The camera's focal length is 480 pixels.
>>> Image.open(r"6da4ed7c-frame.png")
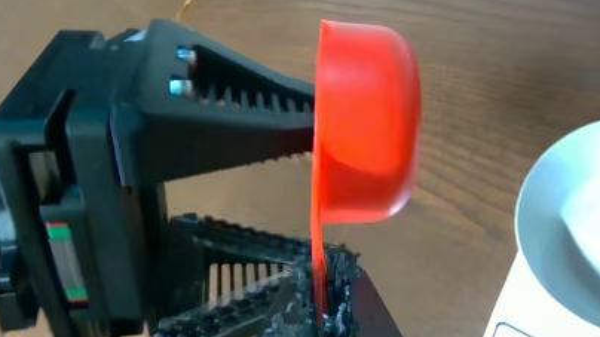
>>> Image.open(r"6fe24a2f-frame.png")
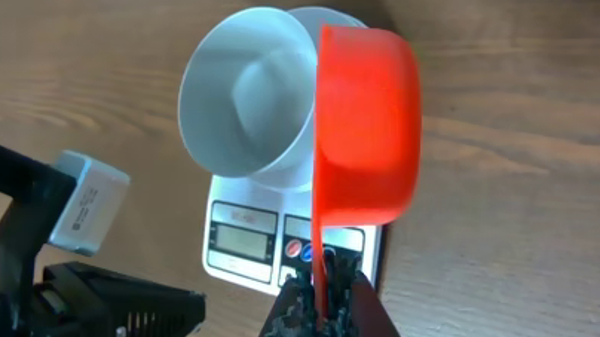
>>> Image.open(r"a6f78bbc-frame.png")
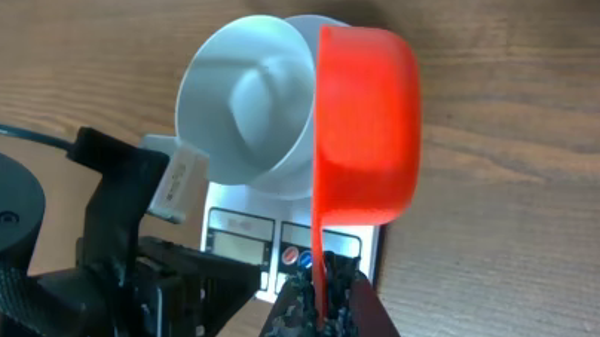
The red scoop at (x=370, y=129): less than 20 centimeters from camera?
Yes.
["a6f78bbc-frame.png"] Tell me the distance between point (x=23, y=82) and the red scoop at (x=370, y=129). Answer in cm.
It's about 67.9 centimeters.
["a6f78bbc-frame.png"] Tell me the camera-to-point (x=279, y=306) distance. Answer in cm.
Approximately 8.8 centimeters.
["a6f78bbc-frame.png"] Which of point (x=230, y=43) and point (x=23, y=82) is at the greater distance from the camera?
Point (x=23, y=82) is more distant.
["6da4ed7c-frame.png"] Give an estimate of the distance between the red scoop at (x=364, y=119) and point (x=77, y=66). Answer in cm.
Approximately 7.8 centimeters.
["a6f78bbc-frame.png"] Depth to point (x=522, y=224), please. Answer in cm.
Close to 29.9 centimeters.
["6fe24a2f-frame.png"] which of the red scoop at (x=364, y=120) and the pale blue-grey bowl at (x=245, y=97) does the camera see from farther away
The pale blue-grey bowl is further.
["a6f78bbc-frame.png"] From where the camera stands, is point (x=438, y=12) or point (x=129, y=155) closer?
Point (x=129, y=155) is closer to the camera.
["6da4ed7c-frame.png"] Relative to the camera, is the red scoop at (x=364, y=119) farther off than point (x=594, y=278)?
No.
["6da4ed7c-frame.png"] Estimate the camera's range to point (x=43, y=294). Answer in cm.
13.4 centimeters from the camera.
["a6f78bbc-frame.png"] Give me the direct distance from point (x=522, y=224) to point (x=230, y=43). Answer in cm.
roughly 23.5 centimeters
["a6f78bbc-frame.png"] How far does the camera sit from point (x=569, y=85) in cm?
About 29.6 centimeters.
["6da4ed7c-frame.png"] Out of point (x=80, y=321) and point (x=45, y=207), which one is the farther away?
Point (x=80, y=321) lies farther out.
